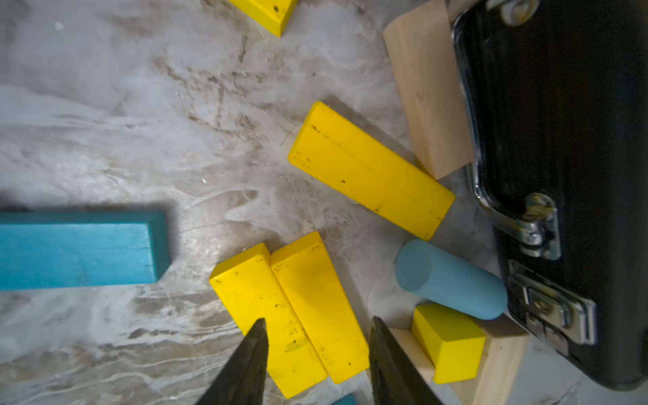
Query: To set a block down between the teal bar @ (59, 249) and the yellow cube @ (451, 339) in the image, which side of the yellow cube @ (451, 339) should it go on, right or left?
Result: Left
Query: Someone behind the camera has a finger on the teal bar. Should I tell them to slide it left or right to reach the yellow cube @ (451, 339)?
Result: Right
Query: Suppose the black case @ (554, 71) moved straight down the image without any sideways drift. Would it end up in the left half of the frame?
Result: No
